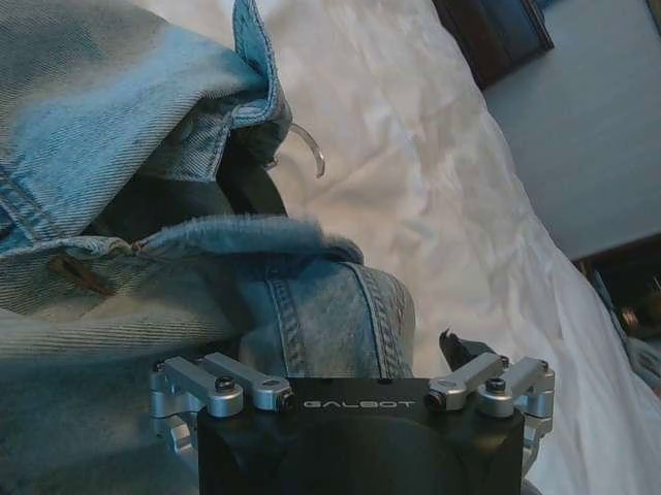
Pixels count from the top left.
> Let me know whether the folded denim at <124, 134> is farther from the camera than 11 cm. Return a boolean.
true
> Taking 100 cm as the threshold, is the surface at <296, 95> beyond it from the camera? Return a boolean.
false
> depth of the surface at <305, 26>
~46 cm
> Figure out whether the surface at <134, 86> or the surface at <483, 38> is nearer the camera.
the surface at <134, 86>
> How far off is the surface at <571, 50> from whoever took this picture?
~273 cm
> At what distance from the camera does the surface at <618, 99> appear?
~274 cm
